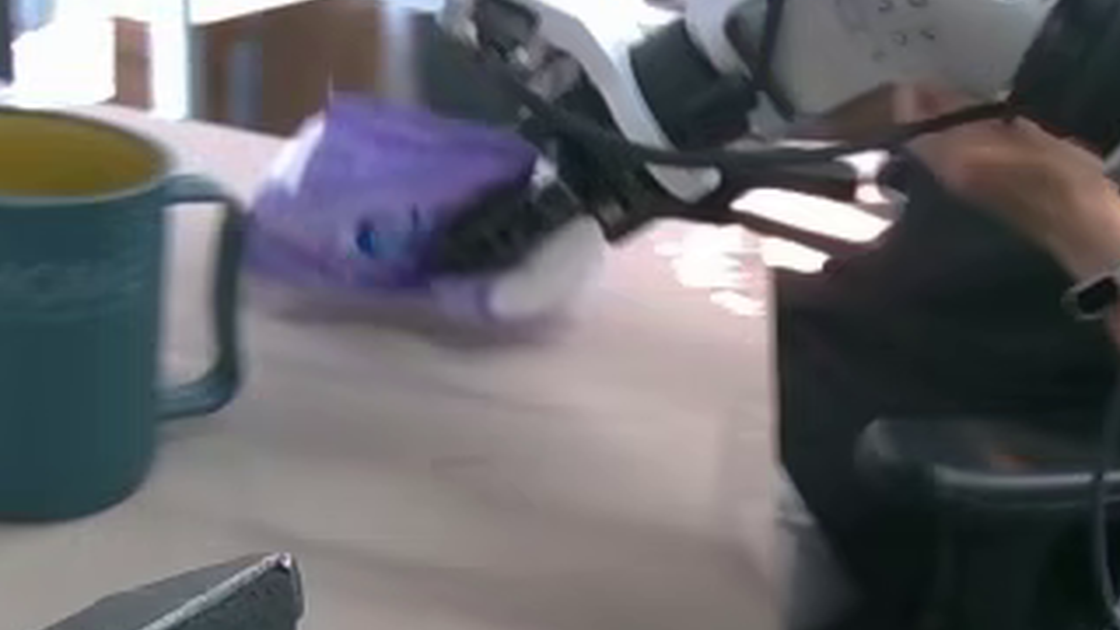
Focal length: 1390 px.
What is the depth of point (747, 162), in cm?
45.0
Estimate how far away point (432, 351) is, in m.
0.492
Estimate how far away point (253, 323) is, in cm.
48.1
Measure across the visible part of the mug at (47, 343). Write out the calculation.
Physical size ≈ 10.7 cm
Endpoints: (47, 113), (47, 519)
Apparent size = 519 − 113 = 406 px
